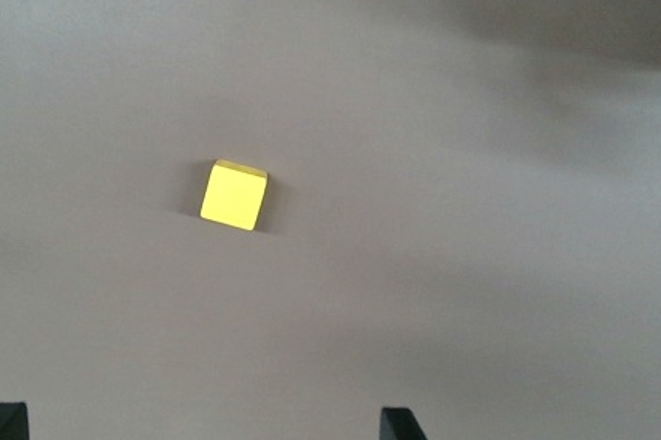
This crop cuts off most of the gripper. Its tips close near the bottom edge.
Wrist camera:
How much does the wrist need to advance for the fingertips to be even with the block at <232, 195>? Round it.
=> 0.38 m
